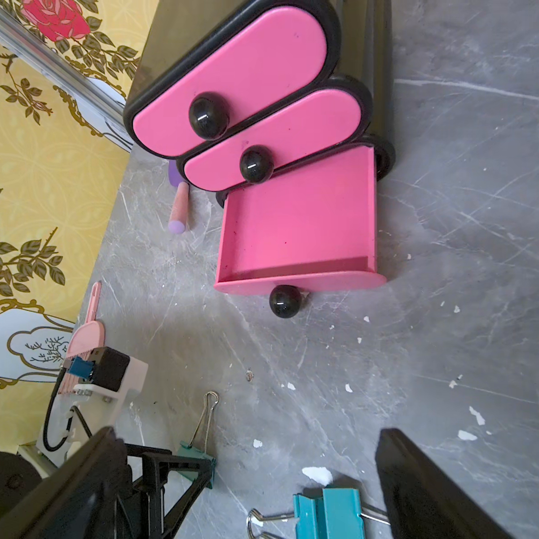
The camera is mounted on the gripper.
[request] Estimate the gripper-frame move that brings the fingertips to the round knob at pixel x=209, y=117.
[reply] 0.027 m left / 0.083 m up / 0.181 m forward
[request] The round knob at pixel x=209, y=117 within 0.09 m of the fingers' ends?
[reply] no
